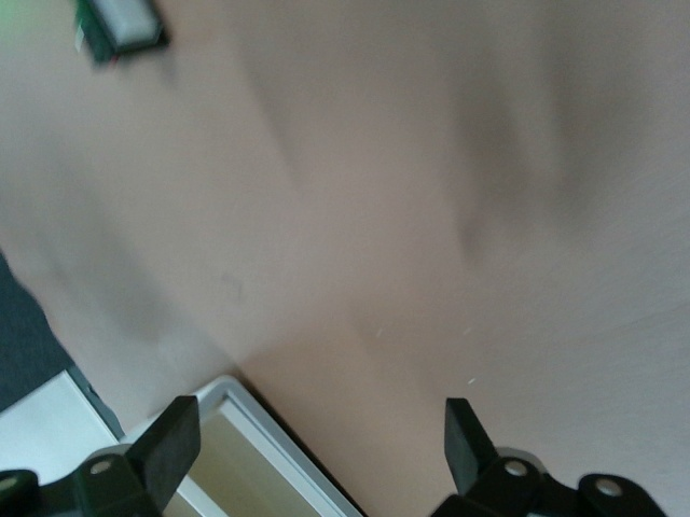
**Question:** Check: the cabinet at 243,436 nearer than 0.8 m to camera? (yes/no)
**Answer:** yes

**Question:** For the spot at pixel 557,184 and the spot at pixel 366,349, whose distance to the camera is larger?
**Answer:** spot at pixel 366,349

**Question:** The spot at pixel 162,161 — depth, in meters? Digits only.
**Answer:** 0.282

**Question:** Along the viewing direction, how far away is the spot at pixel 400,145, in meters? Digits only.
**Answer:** 0.185

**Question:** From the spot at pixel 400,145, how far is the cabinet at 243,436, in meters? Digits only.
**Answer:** 0.306

